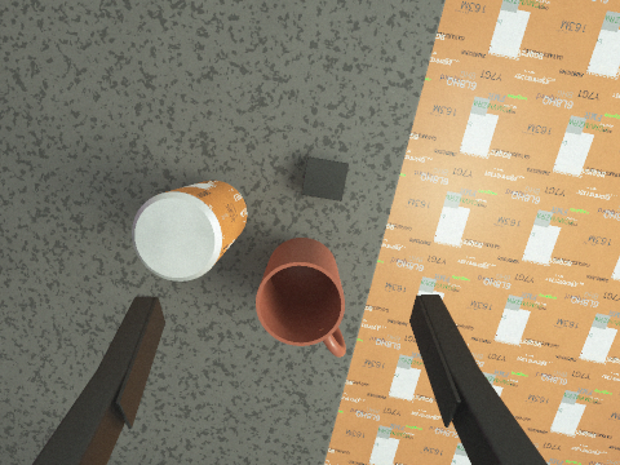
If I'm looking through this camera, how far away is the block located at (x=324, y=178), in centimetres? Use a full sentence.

The distance between the lens and the block located at (x=324, y=178) is 36.2 cm.

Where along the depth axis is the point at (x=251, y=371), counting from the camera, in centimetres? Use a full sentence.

The z-distance from the camera to the point at (x=251, y=371) is 42.3 cm.

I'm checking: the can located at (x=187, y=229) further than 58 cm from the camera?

No

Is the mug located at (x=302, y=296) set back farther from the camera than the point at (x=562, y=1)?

No

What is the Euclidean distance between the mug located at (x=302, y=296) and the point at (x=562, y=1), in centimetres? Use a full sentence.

The actual distance between the mug located at (x=302, y=296) and the point at (x=562, y=1) is close to 125.5 cm.

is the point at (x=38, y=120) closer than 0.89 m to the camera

Yes

